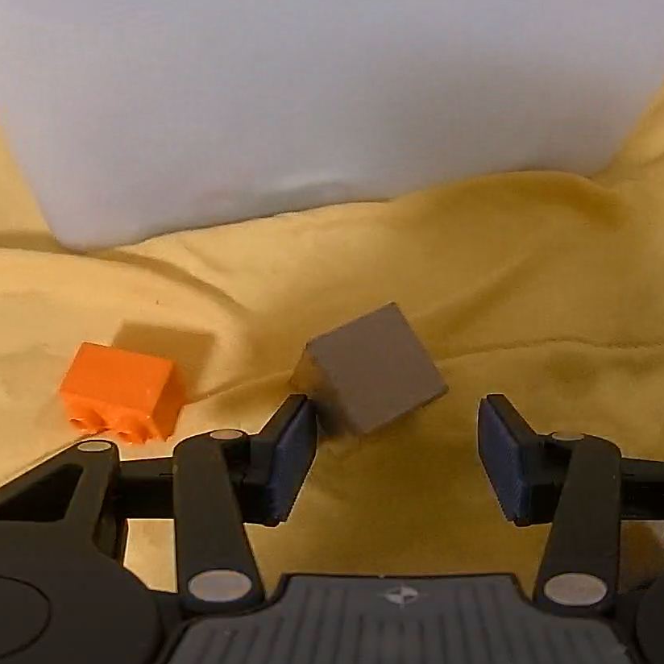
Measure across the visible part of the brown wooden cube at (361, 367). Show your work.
Physical span ~ 2.8 cm
Opposite edges: (339, 327), (393, 423)
Apparent span = sqrt((393 - 339)**2 + (423 - 327)**2) = 110 px
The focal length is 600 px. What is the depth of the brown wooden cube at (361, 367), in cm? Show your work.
Depth = focal length * physical span / apparent span = 600 * 2.8 / 110 = 15.3 cm
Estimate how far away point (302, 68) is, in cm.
15.2
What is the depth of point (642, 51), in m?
0.187
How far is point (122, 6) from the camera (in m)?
0.115
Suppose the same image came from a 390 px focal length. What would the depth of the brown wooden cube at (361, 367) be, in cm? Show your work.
Depth = focal length * physical span / apparent span = 390 * 2.8 / 110 = 9.9 cm
